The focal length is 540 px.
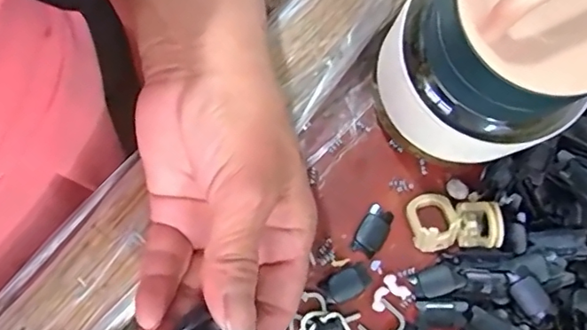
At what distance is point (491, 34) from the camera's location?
0.155 m

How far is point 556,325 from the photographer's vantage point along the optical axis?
240mm

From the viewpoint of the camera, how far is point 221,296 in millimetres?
180

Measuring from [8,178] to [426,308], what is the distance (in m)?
0.199

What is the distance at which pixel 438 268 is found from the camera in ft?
0.831

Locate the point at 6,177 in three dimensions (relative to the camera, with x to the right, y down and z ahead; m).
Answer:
(-0.128, 0.006, 0.239)

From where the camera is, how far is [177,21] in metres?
0.199

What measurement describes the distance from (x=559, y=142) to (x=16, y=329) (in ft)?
0.831

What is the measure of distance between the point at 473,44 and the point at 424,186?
0.113 metres

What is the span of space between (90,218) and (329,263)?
0.364 ft

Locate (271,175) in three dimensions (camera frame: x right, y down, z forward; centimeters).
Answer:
(-0.7, 0.4, 18.4)

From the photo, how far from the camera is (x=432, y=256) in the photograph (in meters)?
0.255

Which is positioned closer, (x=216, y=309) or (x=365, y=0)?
(x=216, y=309)

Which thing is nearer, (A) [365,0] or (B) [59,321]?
(B) [59,321]

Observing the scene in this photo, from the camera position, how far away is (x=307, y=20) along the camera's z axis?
0.841ft

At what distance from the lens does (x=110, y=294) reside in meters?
0.236

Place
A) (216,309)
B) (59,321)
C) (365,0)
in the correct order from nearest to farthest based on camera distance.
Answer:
(216,309) < (59,321) < (365,0)

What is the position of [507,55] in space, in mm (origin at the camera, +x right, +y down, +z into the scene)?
(64, -33, 159)

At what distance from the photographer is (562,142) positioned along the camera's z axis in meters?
0.244

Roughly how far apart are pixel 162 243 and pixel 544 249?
169 mm

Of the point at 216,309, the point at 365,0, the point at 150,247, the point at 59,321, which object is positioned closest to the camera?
the point at 216,309

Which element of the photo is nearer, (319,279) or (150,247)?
(150,247)

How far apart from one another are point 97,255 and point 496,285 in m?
0.181
